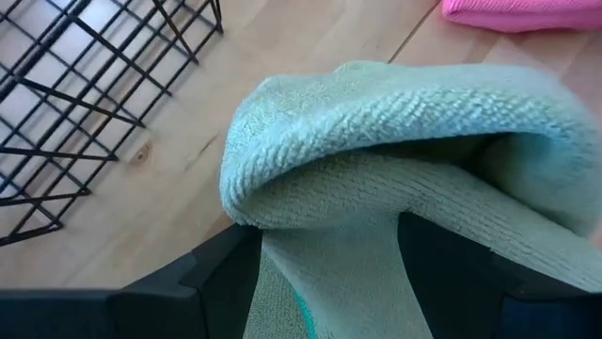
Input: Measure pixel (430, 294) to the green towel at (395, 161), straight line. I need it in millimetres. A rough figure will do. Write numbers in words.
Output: Thirty-nine millimetres
